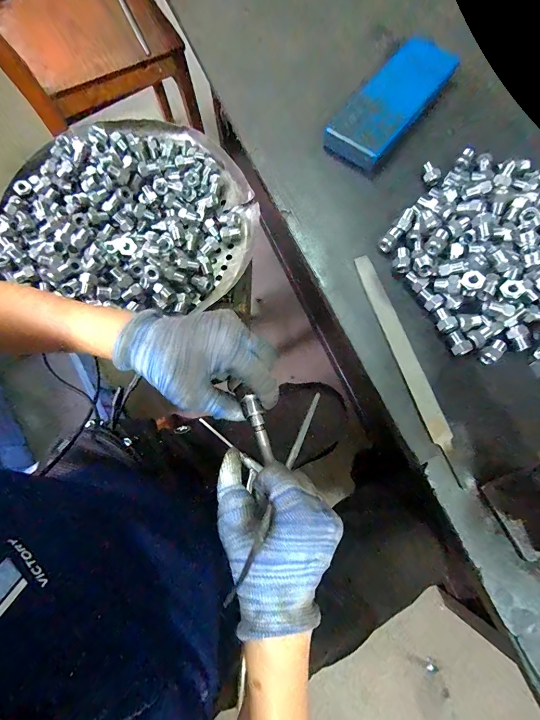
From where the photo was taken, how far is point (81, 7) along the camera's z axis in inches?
32.98

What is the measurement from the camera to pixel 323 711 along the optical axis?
0.79 m

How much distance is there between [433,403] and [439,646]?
79.7 cm

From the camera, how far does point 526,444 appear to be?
0.37 meters

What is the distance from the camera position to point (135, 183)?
0.52 metres

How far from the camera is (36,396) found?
0.48 metres

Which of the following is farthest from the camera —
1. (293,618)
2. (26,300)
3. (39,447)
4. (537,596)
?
(39,447)

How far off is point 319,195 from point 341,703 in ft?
3.62

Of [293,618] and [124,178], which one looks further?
[124,178]

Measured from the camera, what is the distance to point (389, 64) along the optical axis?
52.5 cm

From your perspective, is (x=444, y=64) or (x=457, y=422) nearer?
(x=457, y=422)

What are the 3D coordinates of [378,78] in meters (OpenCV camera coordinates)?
(0.167, -0.434, 0.519)

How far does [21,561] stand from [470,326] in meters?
0.47

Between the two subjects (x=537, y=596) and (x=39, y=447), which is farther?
(x=39, y=447)

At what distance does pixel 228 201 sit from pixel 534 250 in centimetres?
42.1

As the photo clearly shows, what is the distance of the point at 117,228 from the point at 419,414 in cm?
50.1

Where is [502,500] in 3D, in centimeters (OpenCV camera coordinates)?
(25.1, 15.2, 36.3)

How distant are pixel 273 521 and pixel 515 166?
20.89 inches

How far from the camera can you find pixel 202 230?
523 millimetres

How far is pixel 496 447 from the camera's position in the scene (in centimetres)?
37.8

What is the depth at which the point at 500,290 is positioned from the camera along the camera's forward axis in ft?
1.31

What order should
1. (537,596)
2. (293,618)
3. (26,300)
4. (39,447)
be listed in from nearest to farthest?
(293,618), (26,300), (537,596), (39,447)

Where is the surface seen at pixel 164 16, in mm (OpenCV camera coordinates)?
(-224, -731, 717)
